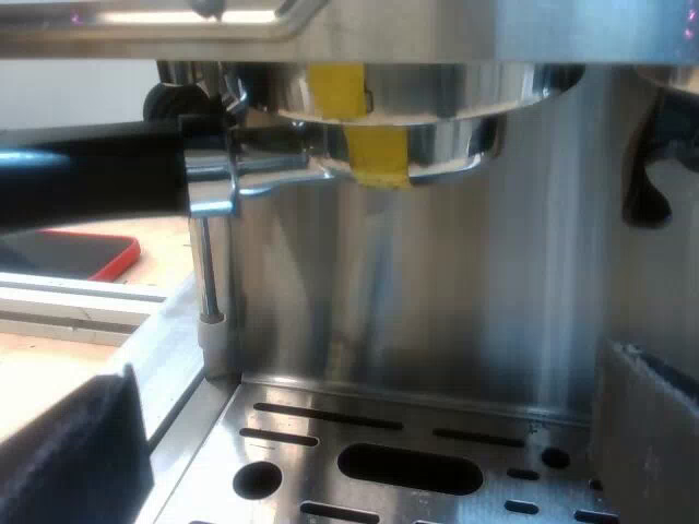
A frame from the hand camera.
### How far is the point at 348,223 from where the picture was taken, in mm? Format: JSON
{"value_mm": 260}

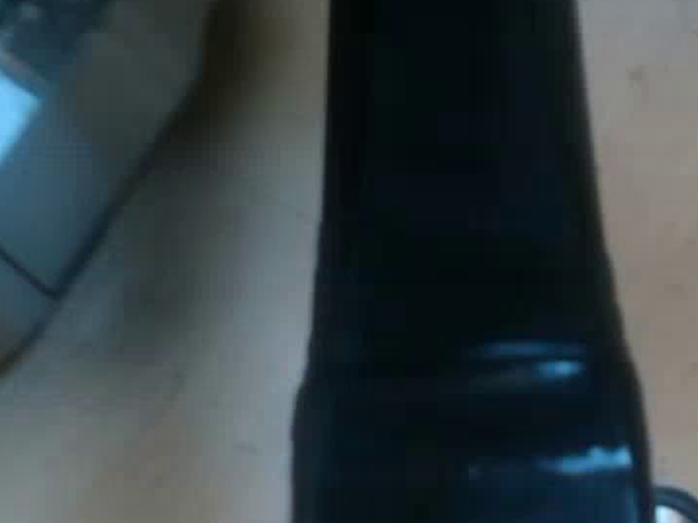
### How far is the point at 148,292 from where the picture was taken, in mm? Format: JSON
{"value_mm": 257}

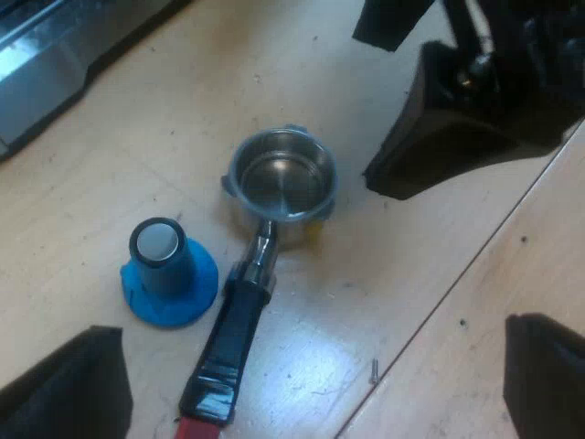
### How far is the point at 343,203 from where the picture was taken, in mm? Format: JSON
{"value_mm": 341}

